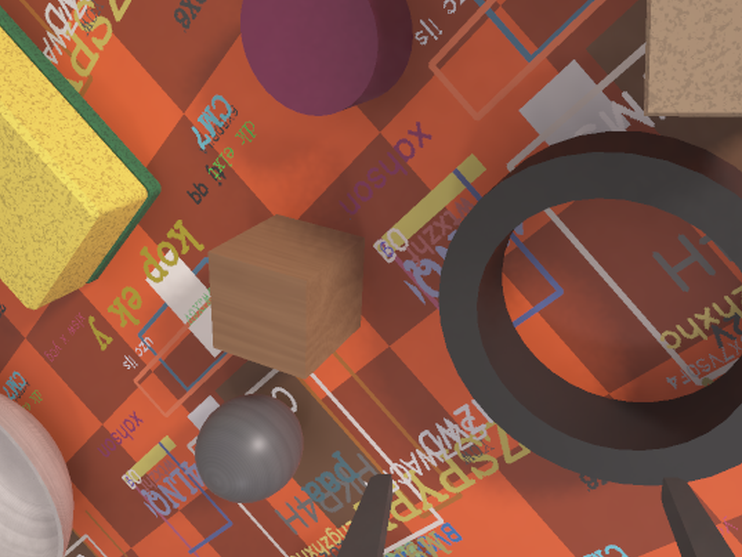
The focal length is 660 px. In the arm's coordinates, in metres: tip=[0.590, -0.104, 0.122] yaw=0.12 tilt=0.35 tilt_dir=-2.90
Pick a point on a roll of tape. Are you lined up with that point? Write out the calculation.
Roll of tape: pixel (616, 426)
Going straight down, the gripper lands at: (610, 274)
Gap right in the image ≈ 0.008 m
Gap up in the image ≈ -0.043 m
Image right, in the arm's axes = (cos(yaw), sin(yaw)) = (cos(0.12), sin(0.12)) = (0.993, 0.120)
Image up, in the arm's axes = (-sin(yaw), cos(yaw)) = (-0.120, 0.993)
Move = gap right * image right + gap up * image up = 0.008 * (0.993, 0.120) + (-0.043) * (-0.120, 0.993) = (0.013, -0.042) m
New position = tip + move = (0.590, -0.104) + (0.013, -0.042) = (0.603, -0.146) m
Distance to move = sqrt(0.013^2 + (-0.042)^2) = 0.044 m
Lined up (within 0.02 m)? 0.044 >= 0.02, so no
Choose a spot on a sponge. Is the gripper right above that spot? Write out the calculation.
Sponge: pixel (39, 165)
Going straight down, the gripper lands at: (610, 274)
Gap right in the image ≈ -0.192 m
Gap up in the image ≈ 0.023 m
Image right, in the arm's axes = (cos(yaw), sin(yaw)) = (cos(0.12), sin(0.12)) = (0.993, 0.120)
Image up, in the arm's axes = (-sin(yaw), cos(yaw)) = (-0.120, 0.993)
Move = gap right * image right + gap up * image up = -0.192 * (0.993, 0.120) + 0.023 * (-0.120, 0.993) = (-0.193, 0.000) m
New position = tip + move = (0.590, -0.104) + (-0.193, 0.000) = (0.397, -0.104) m
Distance to move = sqrt((-0.193)^2 + 0.000^2) = 0.193 m
Lined up (within 0.02 m)? 0.193 >= 0.02, so no
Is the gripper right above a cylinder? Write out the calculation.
Cylinder: pixel (325, 31)
Going straight down, the gripper lands at: (610, 274)
Gap right in the image ≈ -0.079 m
Gap up in the image ≈ 0.070 m
Image right, in the arm's axes = (cos(yaw), sin(yaw)) = (cos(0.12), sin(0.12)) = (0.993, 0.120)
Image up, in the arm's axes = (-sin(yaw), cos(yaw)) = (-0.120, 0.993)
Move = gap right * image right + gap up * image up = -0.079 * (0.993, 0.120) + 0.070 * (-0.120, 0.993) = (-0.087, 0.060) m
New position = tip + move = (0.590, -0.104) + (-0.087, 0.060) = (0.503, -0.044) m
Distance to move = sqrt((-0.087)^2 + 0.060^2) = 0.106 m
Lined up (within 0.02 m)? 0.106 >= 0.02, so no
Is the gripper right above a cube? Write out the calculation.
Cube: pixel (286, 293)
Going straight down, the gripper lands at: (610, 274)
Gap right in the image ≈ -0.091 m
Gap up in the image ≈ -0.006 m
Image right, in the arm's axes = (cos(yaw), sin(yaw)) = (cos(0.12), sin(0.12)) = (0.993, 0.120)
Image up, in the arm's axes = (-sin(yaw), cos(yaw)) = (-0.120, 0.993)
Move = gap right * image right + gap up * image up = -0.091 * (0.993, 0.120) + (-0.006) * (-0.120, 0.993) = (-0.090, -0.017) m
New position = tip + move = (0.590, -0.104) + (-0.090, -0.017) = (0.500, -0.121) m
Distance to move = sqrt((-0.090)^2 + (-0.017)^2) = 0.092 m
Lined up (within 0.02 m)? 0.092 >= 0.02, so no
